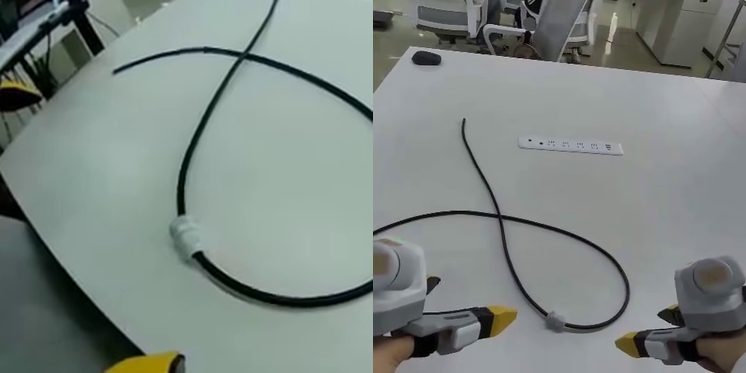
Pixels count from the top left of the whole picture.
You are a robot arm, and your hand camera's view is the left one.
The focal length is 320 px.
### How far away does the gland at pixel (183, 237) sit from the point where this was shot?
9.0 inches

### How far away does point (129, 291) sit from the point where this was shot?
9.4 inches

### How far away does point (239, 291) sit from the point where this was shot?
7.8 inches

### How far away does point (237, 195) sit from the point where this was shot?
9.8 inches

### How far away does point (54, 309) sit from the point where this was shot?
10.3 inches

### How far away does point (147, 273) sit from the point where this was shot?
9.5 inches

